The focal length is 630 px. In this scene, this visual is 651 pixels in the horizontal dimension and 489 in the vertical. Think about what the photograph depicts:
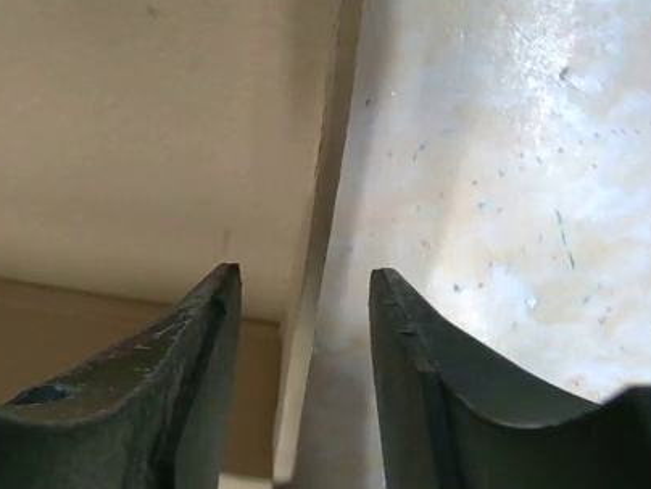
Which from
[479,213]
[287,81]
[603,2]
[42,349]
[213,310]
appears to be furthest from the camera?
[42,349]

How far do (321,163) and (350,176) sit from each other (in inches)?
0.60

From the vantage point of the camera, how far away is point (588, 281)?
211 millimetres

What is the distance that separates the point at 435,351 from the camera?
0.308 feet

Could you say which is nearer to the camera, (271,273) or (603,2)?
(603,2)

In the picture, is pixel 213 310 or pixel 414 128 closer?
pixel 213 310

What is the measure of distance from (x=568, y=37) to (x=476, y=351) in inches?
4.07

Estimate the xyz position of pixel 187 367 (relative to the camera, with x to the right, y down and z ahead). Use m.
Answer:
(-0.020, 0.018, 0.092)

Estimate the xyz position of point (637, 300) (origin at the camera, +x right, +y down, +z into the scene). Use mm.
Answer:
(104, 19, 214)

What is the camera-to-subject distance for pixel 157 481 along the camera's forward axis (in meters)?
0.07

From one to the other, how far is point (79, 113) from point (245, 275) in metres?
0.08

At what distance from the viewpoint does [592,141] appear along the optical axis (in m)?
0.18

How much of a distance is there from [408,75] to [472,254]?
67 millimetres

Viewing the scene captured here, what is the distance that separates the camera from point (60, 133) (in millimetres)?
196

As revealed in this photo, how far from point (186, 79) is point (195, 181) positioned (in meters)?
0.04

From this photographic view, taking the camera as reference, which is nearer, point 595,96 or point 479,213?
point 595,96

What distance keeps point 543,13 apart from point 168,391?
132 millimetres

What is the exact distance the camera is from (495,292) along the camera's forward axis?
0.716 ft

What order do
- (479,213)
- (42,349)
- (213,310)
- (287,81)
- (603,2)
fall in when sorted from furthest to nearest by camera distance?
(42,349)
(479,213)
(287,81)
(603,2)
(213,310)

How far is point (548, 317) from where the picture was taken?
0.22 metres

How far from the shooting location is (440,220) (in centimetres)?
20.2

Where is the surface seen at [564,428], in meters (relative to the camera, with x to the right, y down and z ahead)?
(0.016, 0.012, 0.043)

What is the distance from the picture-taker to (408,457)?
95 millimetres
